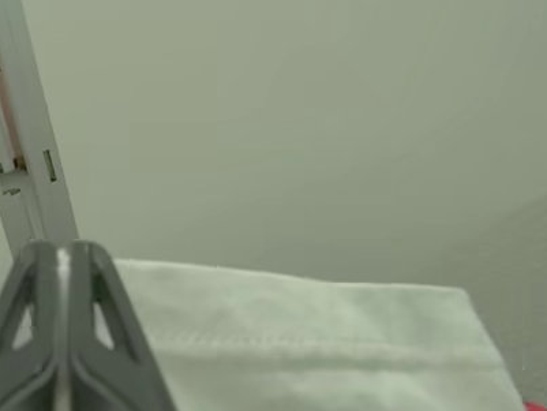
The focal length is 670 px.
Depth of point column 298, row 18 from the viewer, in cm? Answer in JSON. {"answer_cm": 85.6}
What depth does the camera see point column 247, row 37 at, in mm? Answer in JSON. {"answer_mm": 817}
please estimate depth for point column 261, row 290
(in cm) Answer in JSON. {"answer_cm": 12.5}
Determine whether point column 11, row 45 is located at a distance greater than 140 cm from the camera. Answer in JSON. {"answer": false}
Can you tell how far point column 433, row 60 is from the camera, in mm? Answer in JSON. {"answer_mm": 1002}
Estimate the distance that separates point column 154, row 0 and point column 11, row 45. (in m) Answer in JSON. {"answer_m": 0.171}
